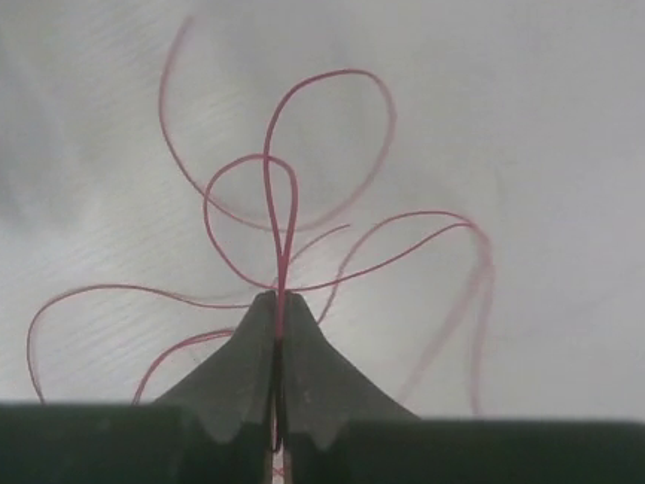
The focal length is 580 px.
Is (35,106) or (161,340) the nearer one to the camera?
(35,106)

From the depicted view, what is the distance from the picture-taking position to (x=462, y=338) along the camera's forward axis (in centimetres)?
31.5

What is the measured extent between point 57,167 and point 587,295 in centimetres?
28.1

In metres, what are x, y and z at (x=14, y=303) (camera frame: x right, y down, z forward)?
(-0.157, 0.031, 0.285)

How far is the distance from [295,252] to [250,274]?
1.00 inches

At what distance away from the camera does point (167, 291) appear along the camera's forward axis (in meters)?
0.29

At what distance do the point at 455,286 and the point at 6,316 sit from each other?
0.762 ft

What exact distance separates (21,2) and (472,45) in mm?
213

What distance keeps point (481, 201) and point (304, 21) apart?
0.12 m

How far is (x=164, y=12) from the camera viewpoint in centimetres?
26.6

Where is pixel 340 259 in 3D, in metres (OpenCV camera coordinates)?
(0.009, 0.009, 0.299)

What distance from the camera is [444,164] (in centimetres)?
29.5

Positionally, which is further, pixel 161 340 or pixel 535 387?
pixel 535 387

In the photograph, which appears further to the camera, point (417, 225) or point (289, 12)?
point (417, 225)

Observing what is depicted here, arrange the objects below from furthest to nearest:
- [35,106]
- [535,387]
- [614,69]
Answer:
[535,387] > [614,69] > [35,106]

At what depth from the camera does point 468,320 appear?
1.028 feet

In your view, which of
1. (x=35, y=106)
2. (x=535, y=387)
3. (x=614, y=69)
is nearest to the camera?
(x=35, y=106)

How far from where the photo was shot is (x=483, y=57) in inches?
11.31

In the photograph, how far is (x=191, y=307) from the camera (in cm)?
29.5

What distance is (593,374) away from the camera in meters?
0.33

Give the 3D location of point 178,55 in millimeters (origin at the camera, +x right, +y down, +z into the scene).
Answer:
(-68, -88, 271)

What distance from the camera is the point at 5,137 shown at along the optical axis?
269mm

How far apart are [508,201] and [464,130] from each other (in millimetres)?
44
